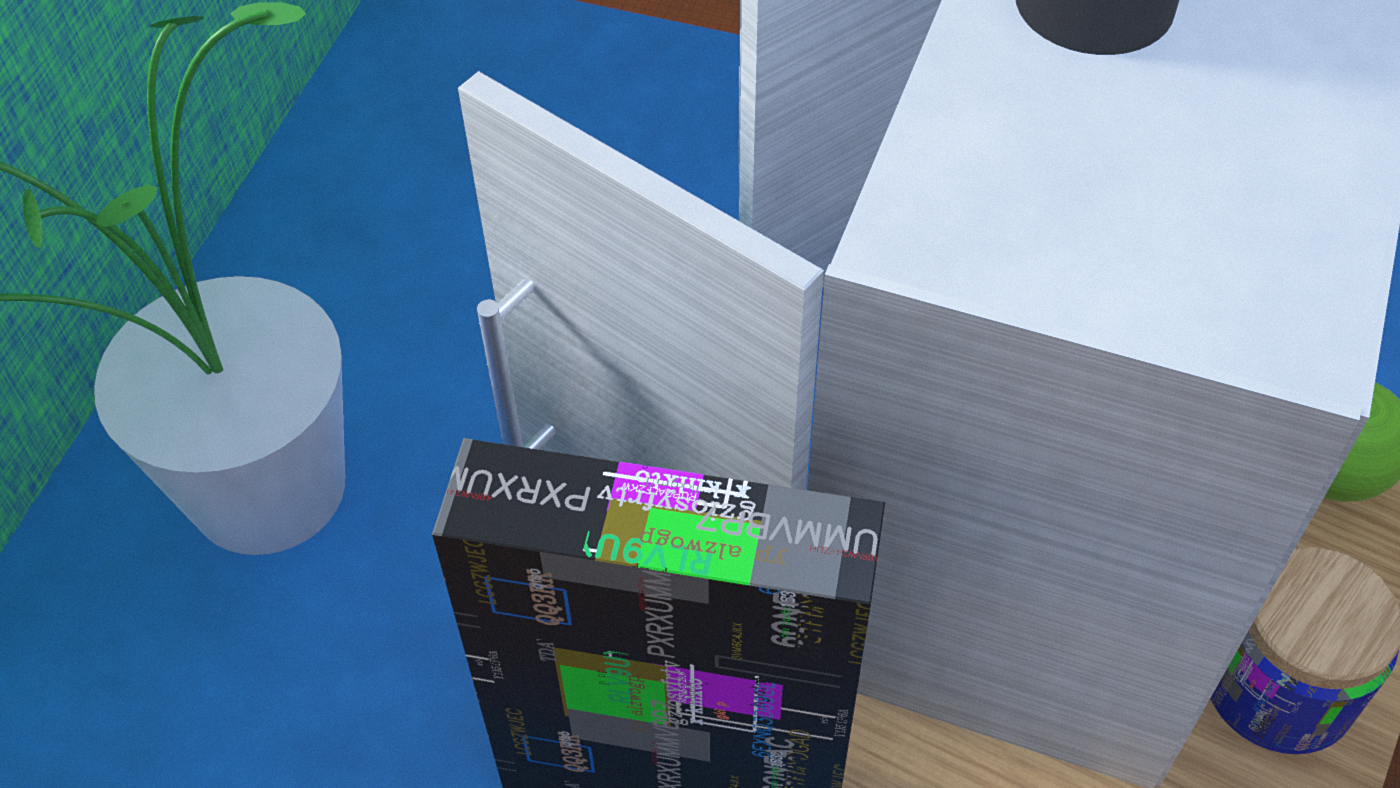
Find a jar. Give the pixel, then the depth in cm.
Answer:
[1311,654], 87.5 cm

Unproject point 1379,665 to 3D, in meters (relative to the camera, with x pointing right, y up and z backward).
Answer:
(0.364, -0.146, -0.871)

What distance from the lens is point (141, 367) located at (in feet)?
3.14

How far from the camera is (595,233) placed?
755 millimetres

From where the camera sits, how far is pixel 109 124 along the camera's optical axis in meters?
1.03

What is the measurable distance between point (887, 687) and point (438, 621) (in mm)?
278

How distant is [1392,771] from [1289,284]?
4.298 ft

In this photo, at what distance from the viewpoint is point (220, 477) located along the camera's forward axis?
923mm

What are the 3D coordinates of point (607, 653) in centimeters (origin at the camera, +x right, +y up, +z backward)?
(-4.4, -12.3, -76.9)

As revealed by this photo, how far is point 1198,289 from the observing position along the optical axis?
0.67 meters

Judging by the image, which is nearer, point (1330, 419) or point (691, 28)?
point (1330, 419)

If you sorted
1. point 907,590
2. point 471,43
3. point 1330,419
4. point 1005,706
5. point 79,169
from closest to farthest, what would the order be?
point 1330,419 < point 907,590 < point 1005,706 < point 79,169 < point 471,43

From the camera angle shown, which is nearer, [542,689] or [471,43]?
[542,689]

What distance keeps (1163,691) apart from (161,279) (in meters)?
0.57

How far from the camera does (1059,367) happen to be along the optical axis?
671 mm

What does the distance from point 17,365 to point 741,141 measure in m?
0.47

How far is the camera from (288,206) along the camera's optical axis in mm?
1206

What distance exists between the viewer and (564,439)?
93.7 cm
